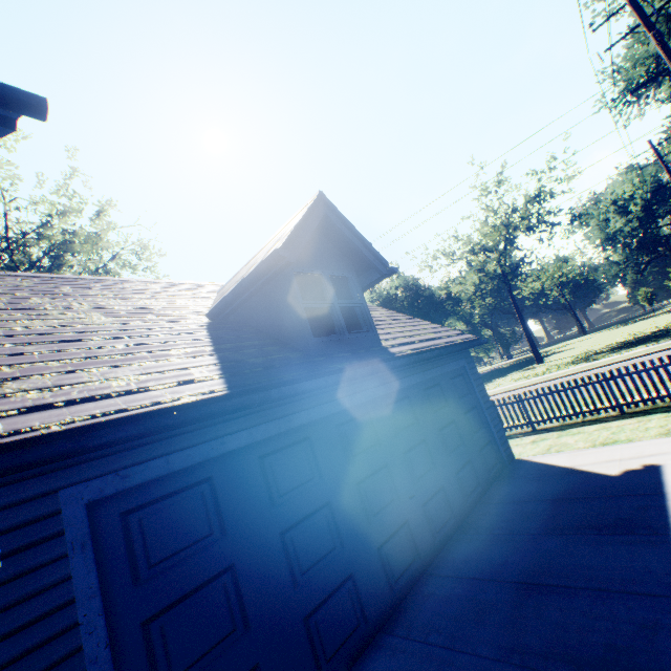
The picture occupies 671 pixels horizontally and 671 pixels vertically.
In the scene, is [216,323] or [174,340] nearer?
[174,340]

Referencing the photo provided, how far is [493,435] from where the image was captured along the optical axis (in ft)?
29.5

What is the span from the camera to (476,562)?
5168mm

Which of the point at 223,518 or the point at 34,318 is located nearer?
the point at 223,518

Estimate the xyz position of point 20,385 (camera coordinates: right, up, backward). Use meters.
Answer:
(-3.04, -0.48, -3.23)

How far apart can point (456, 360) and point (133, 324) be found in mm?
7577

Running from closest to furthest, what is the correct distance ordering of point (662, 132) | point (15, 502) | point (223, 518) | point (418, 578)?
point (15, 502) < point (223, 518) < point (418, 578) < point (662, 132)

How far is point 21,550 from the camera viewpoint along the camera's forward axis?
2512 mm

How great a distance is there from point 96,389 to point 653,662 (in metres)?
5.66

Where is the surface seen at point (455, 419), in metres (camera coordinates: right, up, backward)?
(2.84, -2.00, -7.93)

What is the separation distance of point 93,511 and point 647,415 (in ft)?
39.9

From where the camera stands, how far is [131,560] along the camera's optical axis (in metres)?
2.96

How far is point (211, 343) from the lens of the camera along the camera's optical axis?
536 cm

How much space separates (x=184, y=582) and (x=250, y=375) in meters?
2.21

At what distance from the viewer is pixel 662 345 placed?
19.6 metres

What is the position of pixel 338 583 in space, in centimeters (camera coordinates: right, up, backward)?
(3, -314, -425)

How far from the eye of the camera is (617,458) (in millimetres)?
7062

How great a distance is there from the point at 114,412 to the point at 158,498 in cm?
95

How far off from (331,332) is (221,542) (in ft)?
12.9

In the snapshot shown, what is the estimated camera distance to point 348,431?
5.38 metres

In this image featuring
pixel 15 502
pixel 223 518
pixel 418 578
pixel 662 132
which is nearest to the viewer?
pixel 15 502

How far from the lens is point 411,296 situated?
6431cm

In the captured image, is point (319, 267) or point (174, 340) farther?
point (319, 267)
